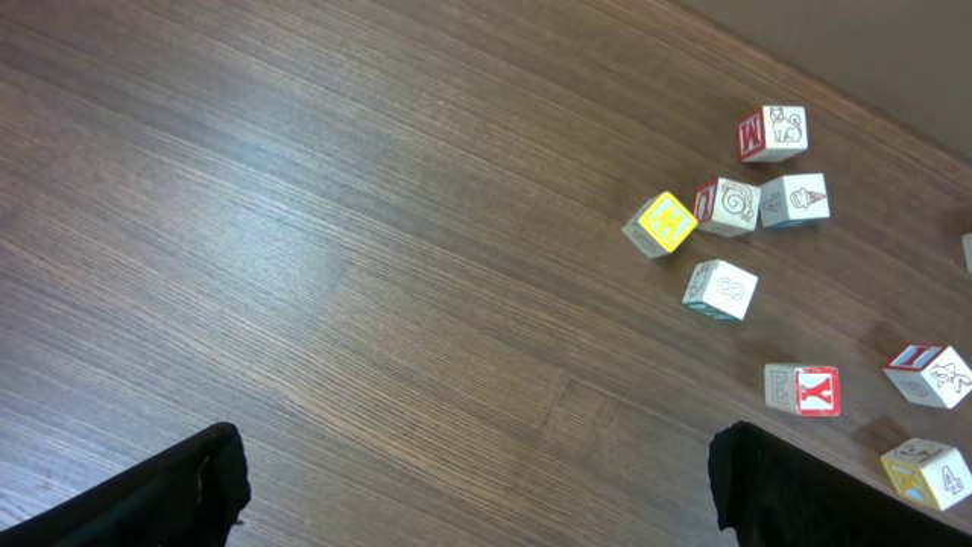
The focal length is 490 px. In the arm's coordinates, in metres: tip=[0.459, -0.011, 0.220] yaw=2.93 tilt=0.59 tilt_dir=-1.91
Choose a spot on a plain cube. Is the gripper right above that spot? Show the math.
Plain cube: at (726, 198)
Spot straight below the gripper: (454, 371)
Error right in the image ≈ 0.173 m
Error up in the image ≈ 0.114 m
Image right, in the arm's axes = (cos(yaw), sin(yaw)) = (cos(2.93), sin(2.93)) = (-0.978, 0.210)
Image up, in the arm's axes = (-sin(yaw), cos(yaw)) = (-0.210, -0.978)
Move = error right × image right + error up × image up = 0.173 × (-0.978, 0.210) + 0.114 × (-0.210, -0.978) = (-0.193, -0.075) m
New position = tip + move = (0.459, -0.011) + (-0.193, -0.075) = (0.266, -0.086) m
Length of the move = √((-0.193)² + (-0.075)²) = 0.207 m
Lined up (within 0.02 m)? 0.207 ≥ 0.02, so no
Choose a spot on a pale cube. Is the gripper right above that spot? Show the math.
Pale cube: at (720, 289)
Spot straight below the gripper: (454, 371)
Error right in the image ≈ 0.167 m
Error up in the image ≈ 0.054 m
Image right, in the arm's axes = (cos(yaw), sin(yaw)) = (cos(2.93), sin(2.93)) = (-0.978, 0.210)
Image up, in the arm's axes = (-sin(yaw), cos(yaw)) = (-0.210, -0.978)
Move = error right × image right + error up × image up = 0.167 × (-0.978, 0.210) + 0.054 × (-0.210, -0.978) = (-0.175, -0.018) m
New position = tip + move = (0.459, -0.011) + (-0.175, -0.018) = (0.284, -0.029) m
Length of the move = √((-0.175)² + (-0.018)²) = 0.176 m
Lined up (within 0.02 m)? 0.176 ≥ 0.02, so no
